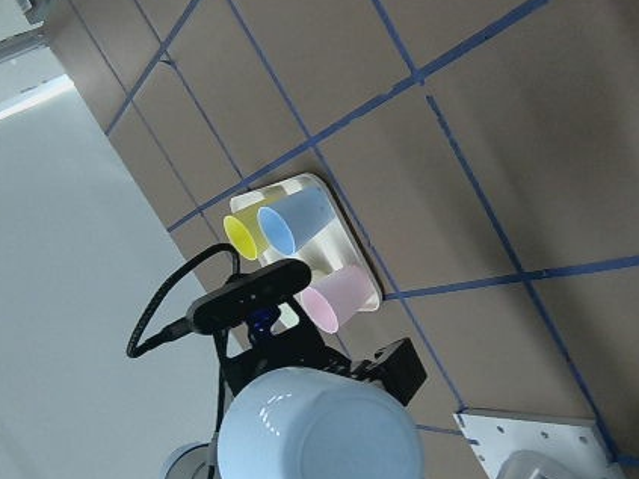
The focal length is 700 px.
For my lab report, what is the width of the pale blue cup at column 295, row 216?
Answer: 65 mm.
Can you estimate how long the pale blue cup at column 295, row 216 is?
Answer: 102 mm.
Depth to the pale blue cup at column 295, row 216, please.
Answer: 926 mm.
